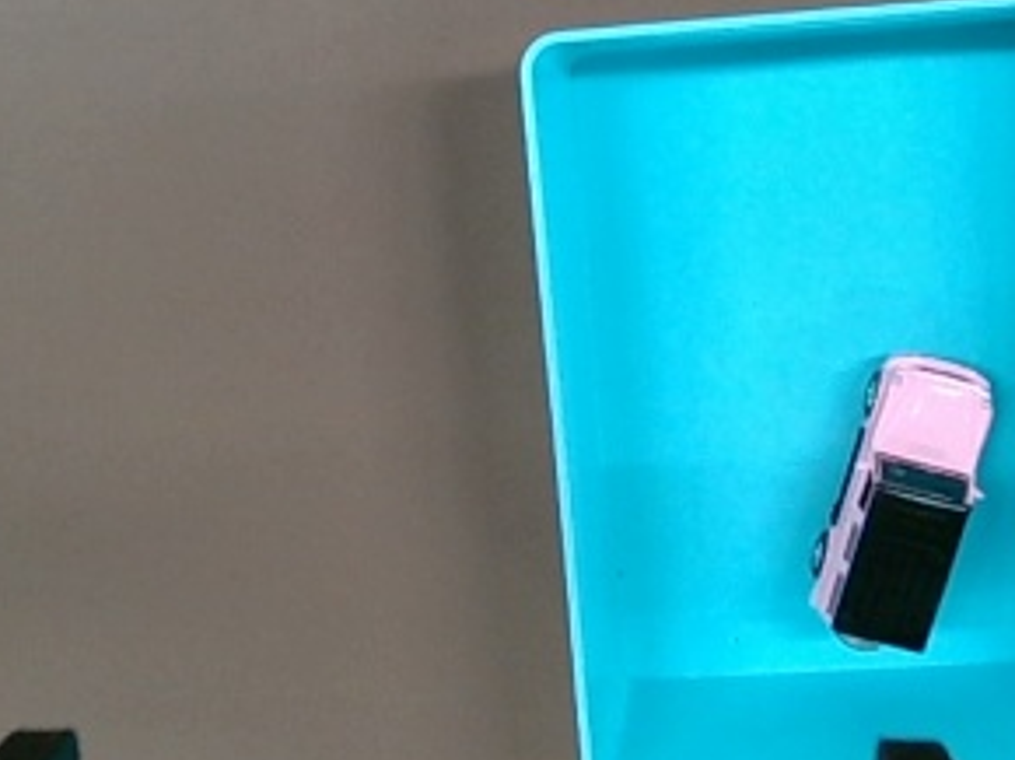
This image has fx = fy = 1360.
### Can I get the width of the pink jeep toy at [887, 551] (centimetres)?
Maybe 5.2 cm.

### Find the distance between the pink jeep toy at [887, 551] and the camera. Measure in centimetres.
Estimated at 57.0 cm.

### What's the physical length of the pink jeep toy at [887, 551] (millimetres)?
Estimated 126 mm.

